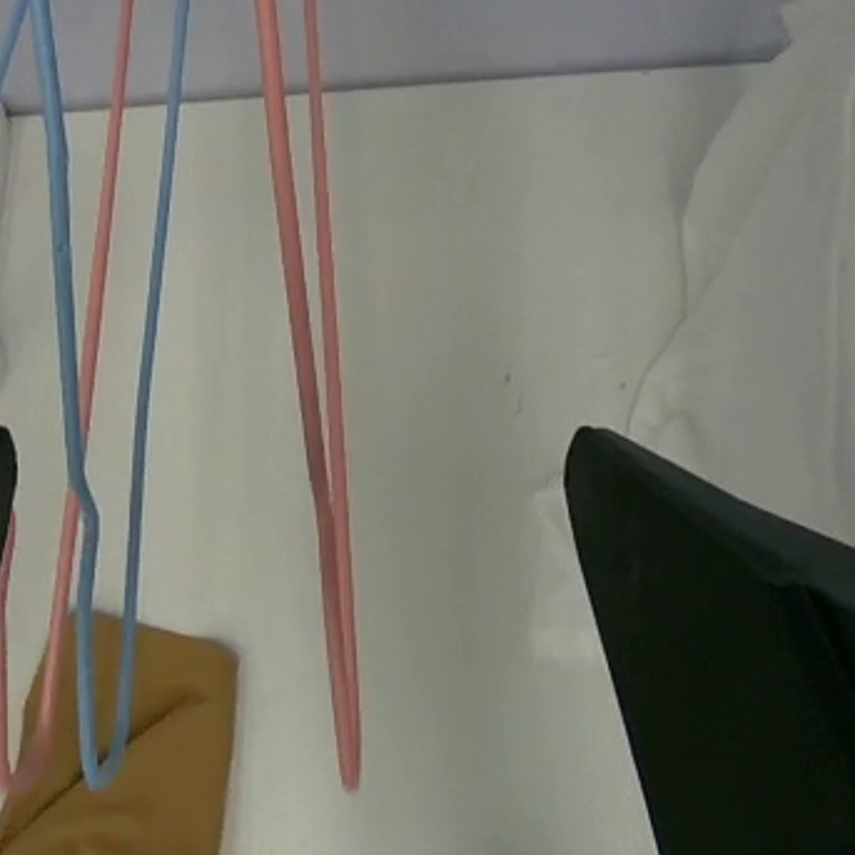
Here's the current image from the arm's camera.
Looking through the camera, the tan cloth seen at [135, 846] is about 49 centimetres away.
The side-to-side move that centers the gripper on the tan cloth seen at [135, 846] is 8 centimetres left.
